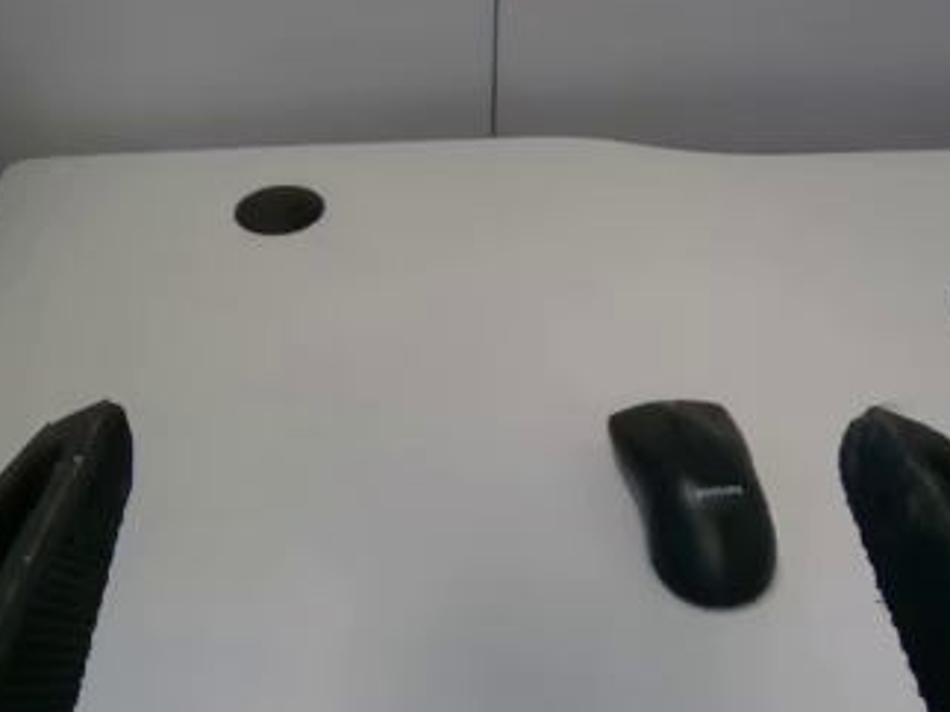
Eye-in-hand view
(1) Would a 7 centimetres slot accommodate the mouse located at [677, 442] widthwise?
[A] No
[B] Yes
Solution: B
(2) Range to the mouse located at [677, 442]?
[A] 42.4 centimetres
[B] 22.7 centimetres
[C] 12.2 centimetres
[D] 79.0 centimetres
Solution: A
